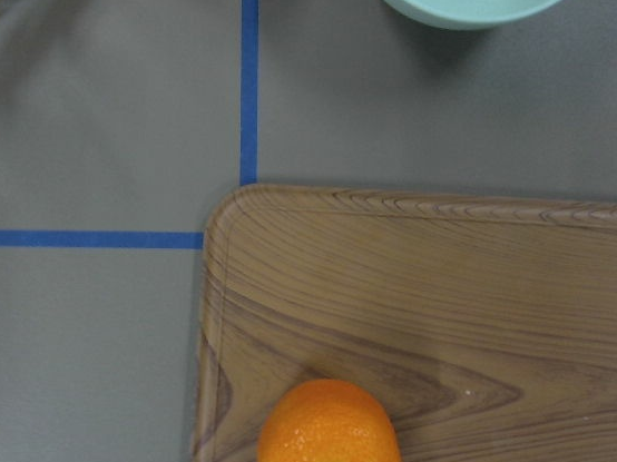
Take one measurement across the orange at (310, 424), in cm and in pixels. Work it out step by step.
Actual span ≈ 6.2 cm
Edges: (264, 424), (391, 424)
Span in pixels = 391 − 264 = 127 px
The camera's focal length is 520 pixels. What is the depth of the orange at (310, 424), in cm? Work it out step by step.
Distance = focal length × actual span / span in pixels = 520 × 6.2 / 127 = 25.4 cm
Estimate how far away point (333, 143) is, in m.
0.304
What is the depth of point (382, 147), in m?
0.303
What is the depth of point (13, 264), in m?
0.307
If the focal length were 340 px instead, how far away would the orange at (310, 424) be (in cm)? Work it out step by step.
Distance = focal length × actual span / span in pixels = 340 × 6.2 / 127 = 16.6 cm
